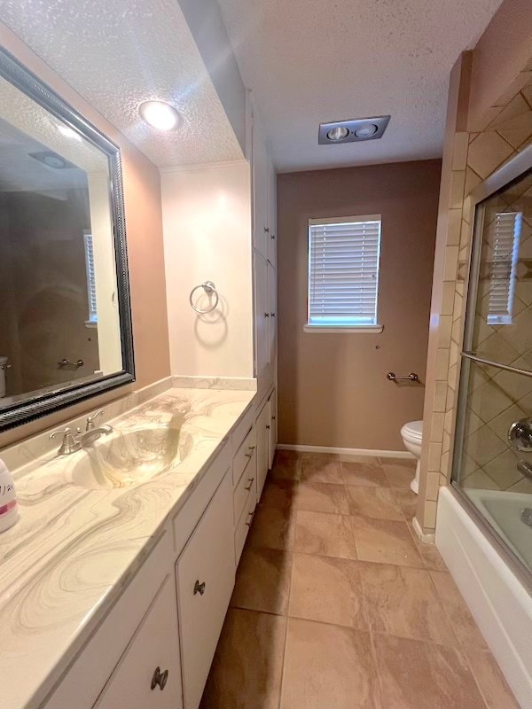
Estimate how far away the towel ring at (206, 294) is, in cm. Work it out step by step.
Edges: (204, 281), (204, 315)
Real span ≈ 19.3 cm
Span in pixels = 315 − 281 = 34 px
Focal length ≈ 290 px
Depth = focal length × real span ÷ span in pixels = 290 × 19.3 ÷ 34 = 164.6 cm
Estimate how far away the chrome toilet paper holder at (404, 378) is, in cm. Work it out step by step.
Edges: (386, 377), (419, 377)
Real span ≈ 27.3 cm
Span in pixels = 419 − 386 = 33 px
Depth = focal length × real span ÷ span in pixels = 290 × 27.3 ÷ 33 = 239.9 cm
